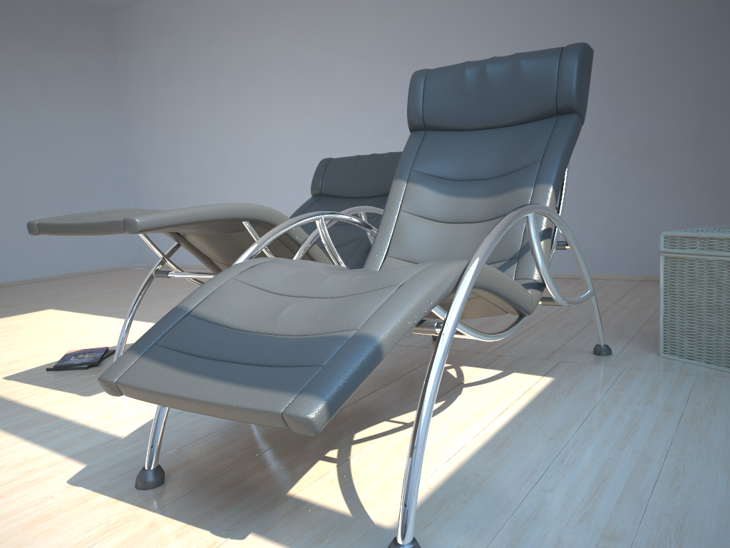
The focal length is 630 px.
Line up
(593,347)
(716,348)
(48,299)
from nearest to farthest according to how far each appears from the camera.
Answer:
(716,348), (593,347), (48,299)

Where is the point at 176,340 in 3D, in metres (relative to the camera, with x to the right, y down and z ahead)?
(-0.44, 0.16, 1.49)

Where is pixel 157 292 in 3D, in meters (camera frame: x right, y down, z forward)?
(-1.72, 0.16, 5.27)

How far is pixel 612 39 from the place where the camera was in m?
4.45

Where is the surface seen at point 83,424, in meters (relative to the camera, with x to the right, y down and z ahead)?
(-0.95, 0.51, 2.14)

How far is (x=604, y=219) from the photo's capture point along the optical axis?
464cm

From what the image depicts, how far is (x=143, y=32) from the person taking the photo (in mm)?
7017

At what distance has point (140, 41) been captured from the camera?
7061 millimetres

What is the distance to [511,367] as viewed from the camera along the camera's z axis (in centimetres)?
254

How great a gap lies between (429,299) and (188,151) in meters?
6.04

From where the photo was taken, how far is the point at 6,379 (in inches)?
110

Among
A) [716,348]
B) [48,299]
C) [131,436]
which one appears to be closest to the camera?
[131,436]

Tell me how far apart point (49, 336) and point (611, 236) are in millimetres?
3816

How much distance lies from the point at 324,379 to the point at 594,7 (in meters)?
4.27

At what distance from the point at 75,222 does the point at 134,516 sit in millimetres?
1061

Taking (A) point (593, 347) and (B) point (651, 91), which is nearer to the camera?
(A) point (593, 347)

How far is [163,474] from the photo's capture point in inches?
65.3

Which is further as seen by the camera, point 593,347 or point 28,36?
point 28,36

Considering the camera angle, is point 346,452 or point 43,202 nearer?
point 346,452

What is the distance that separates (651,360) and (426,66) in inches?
136

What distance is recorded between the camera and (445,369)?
101 inches

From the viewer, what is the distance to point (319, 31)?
5762mm

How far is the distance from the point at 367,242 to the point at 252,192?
3686mm
